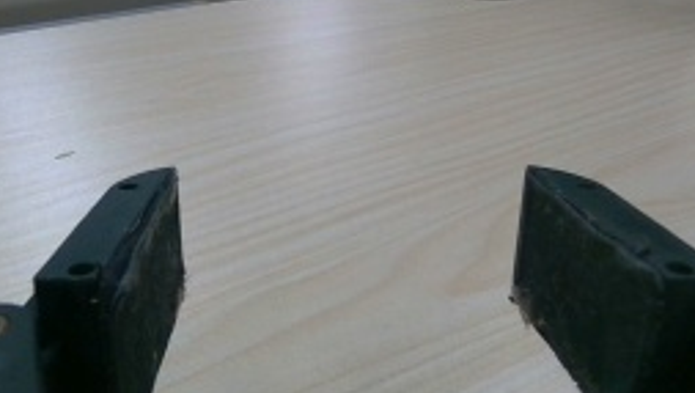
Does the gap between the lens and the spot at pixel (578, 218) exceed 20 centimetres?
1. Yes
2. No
2. No
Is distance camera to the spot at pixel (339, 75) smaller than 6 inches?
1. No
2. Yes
1. No
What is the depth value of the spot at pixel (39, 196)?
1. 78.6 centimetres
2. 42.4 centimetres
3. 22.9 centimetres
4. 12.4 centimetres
3. 22.9 centimetres
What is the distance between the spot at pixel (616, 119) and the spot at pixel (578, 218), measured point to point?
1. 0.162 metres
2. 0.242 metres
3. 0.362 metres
2. 0.242 metres
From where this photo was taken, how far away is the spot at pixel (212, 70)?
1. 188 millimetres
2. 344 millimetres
2. 344 millimetres
